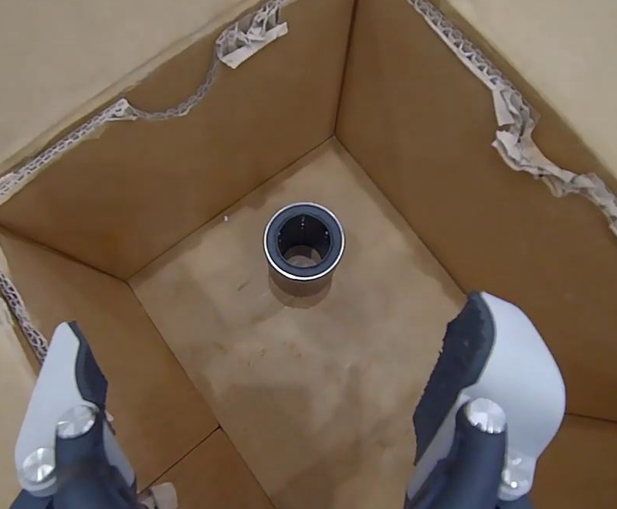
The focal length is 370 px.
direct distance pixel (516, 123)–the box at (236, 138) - 15.6 centimetres
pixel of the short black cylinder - (302, 253)
